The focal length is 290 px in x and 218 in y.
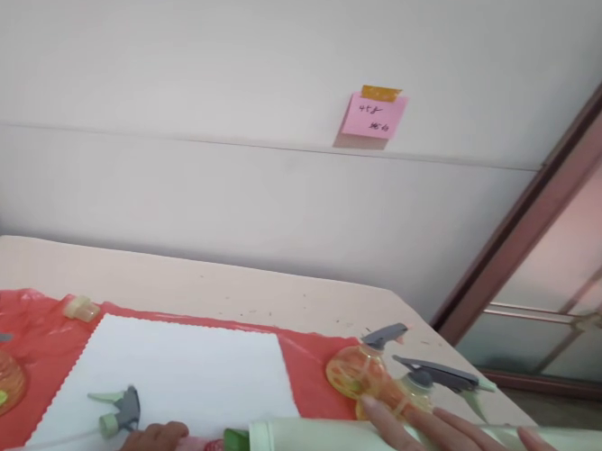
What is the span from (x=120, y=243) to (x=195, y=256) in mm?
265

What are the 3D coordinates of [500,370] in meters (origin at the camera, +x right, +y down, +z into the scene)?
(0.659, 0.714, 1.507)

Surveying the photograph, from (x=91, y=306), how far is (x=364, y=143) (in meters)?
0.874

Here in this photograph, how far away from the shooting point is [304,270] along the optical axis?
0.991 meters

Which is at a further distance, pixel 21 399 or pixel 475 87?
pixel 475 87

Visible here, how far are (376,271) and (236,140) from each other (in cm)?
67.8

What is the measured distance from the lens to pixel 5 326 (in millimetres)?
390

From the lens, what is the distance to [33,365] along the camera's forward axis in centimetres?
35.9

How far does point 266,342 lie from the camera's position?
62.6cm

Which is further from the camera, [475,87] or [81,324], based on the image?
[475,87]

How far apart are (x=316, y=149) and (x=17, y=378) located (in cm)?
91.7

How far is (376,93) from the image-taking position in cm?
83.9

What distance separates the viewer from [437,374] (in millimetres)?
482

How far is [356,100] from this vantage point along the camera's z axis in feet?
2.718

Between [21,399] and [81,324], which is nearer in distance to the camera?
[21,399]

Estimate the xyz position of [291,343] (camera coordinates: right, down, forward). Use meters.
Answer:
(-0.027, 0.326, 0.651)

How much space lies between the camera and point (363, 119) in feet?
2.807

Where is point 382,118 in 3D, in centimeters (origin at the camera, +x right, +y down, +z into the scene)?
(18.8, -37.0, 87.3)

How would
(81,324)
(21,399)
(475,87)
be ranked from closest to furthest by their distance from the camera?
(21,399) < (81,324) < (475,87)

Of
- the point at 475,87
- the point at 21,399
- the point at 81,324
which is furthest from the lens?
the point at 475,87

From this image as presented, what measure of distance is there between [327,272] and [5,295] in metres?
0.893

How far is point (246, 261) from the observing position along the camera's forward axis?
0.935 metres

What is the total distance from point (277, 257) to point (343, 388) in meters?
0.457
